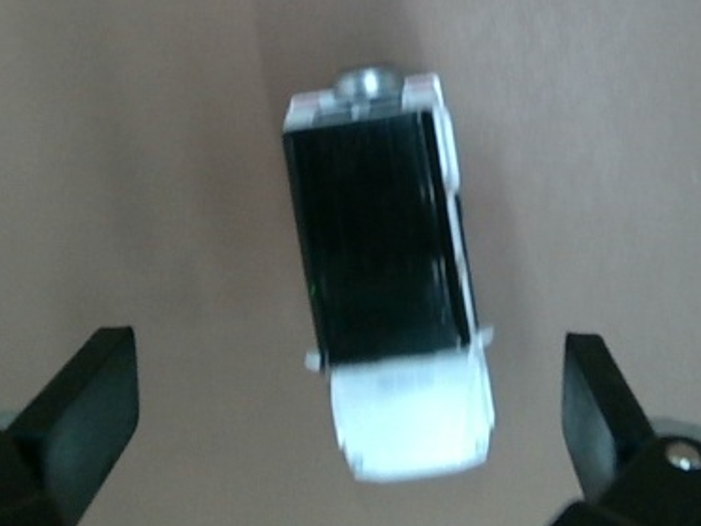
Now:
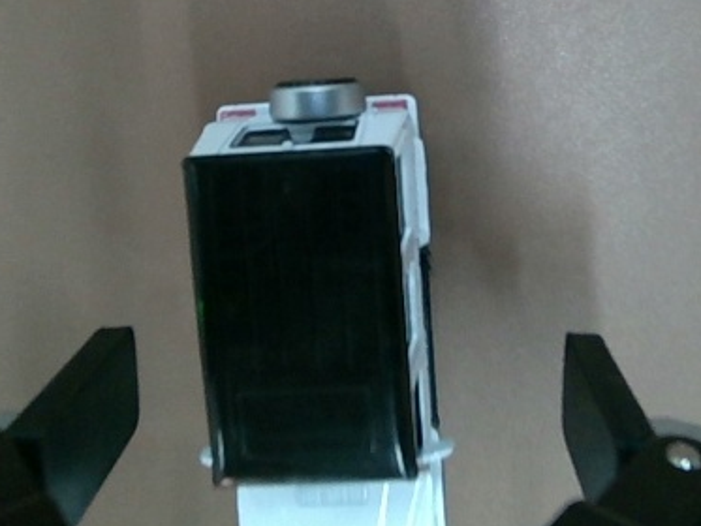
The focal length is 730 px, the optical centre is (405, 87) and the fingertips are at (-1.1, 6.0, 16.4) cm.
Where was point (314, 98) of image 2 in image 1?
[366, 80]
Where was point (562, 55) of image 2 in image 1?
[546, 40]
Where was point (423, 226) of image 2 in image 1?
[455, 175]
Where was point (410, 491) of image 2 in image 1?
[467, 367]
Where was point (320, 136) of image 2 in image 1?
[375, 108]
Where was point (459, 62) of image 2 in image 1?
[469, 54]
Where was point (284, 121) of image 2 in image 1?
[346, 99]
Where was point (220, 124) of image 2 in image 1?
[299, 107]
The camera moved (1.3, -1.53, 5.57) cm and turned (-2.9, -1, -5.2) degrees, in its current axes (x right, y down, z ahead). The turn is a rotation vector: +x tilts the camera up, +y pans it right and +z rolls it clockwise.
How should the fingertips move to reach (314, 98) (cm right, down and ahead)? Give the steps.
Same point in image 1: (366, 80)
Lens distortion: small
With the camera's turn undone = (366, 80) rotated by (2.9, 1, 5.2) degrees = (381, 40)
Shift in x = 381 - 314 = 67 px
Pixels from centre = 381 - 405 = -24 px
Depth = (focal length × move right - pixels from centre × move ahead) / shift = (730 × 1.3 - (-24) × 5.57) / 67 = (949 - (-133.68)) / 67 = 1082.68 / 67 = 16.2 cm
Right of the camera = (x - centre x) × depth / focal length = (314 - 405) × 16.2 / 730 = -2.0 cm
Down from the camera = (y - centre y) × depth / focal length = (98 - 87) × 16.2 / 730 = 0.2 cm
Offset = (right, down, depth) - fingertips = (-2.0, 0.2, 16.2) - (-1.1, 6.0, 16.4) = (-0.9, -5.8, -0.2) cm
Between the fingers? no
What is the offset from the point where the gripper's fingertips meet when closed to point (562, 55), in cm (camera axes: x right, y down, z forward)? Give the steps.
Same point in image 1: (546, 40)
Lens distortion: small
With the camera's turn undone = (546, 40) rotated by (2.9, 1, 5.2) degrees = (565, 16)
Shift in y = 16 - 55 = -39 px
Pixels from centre = 16 - 87 = -71 px
Depth = (focal length × move down - pixels from centre × move ahead) / shift = (730 × (-1.53) - (-71) × 5.57) / (-39) = (-1116.9 - (-395.47)) / (-39) = -721.43 / (-39) = 18.5 cm
Right of the camera = (x - centre x) × depth / focal length = (562 - 405) × 18.5 / 730 = 4.0 cm
Down from the camera = (y - centre y) × depth / focal length = (55 - 87) × 18.5 / 730 = -0.8 cm
Offset = (right, down, depth) - fingertips = (4.0, -0.8, 18.5) - (-1.1, 6.0, 16.4) = (5.1, -6.8, 2.1) cm
Between the fingers? no
